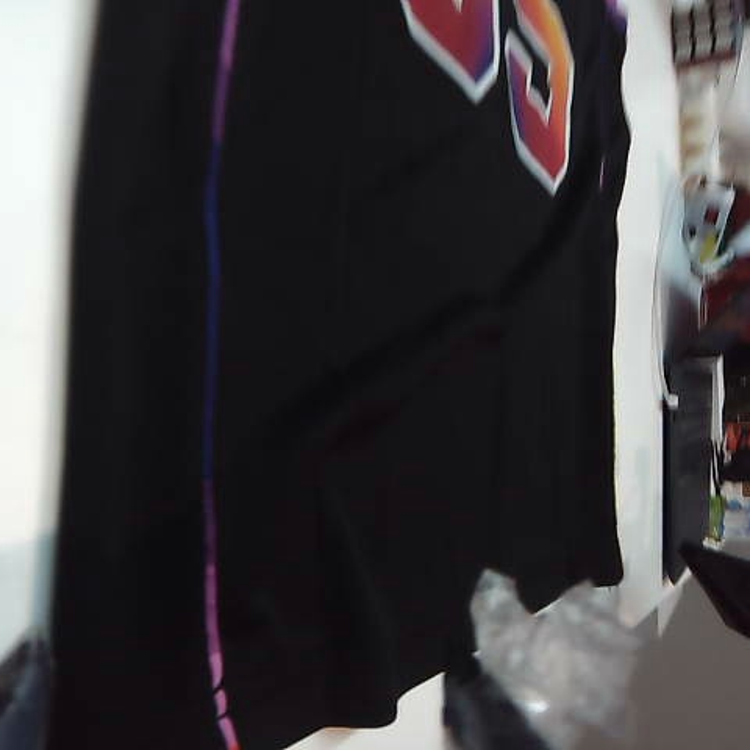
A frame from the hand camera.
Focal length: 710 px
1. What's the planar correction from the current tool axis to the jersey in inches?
0.7 inches to the right / 0.1 inches up.
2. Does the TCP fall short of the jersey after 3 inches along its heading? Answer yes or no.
Yes.
